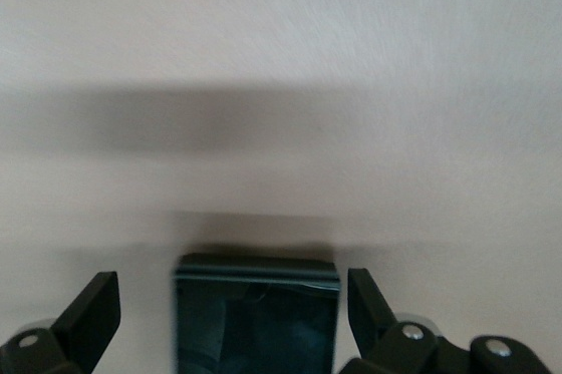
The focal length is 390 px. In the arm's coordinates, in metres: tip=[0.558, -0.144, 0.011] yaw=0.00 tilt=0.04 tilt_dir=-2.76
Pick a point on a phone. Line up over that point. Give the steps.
Phone: at (257, 316)
Spot straight below the gripper: (233, 277)
Gap right in the picture ≈ 0.010 m
Gap up in the picture ≈ -0.017 m
Picture right, in the arm's axes = (cos(yaw), sin(yaw)) = (cos(0.00), sin(0.00)) = (1.000, 0.000)
Picture up, in the arm's axes = (-sin(yaw), cos(yaw)) = (0.000, 1.000)
Move = gap right × picture right + gap up × picture up = 0.010 × (1.000, 0.000) + (-0.017) × (0.000, 1.000) = (0.010, -0.017) m
New position = tip + move = (0.558, -0.144) + (0.010, -0.017) = (0.568, -0.161) m
Length of the move = √(0.010² + (-0.017)²) = 0.01972 m
Lined up already (within 0.02 m)? 0.01972 < 0.02, so yes
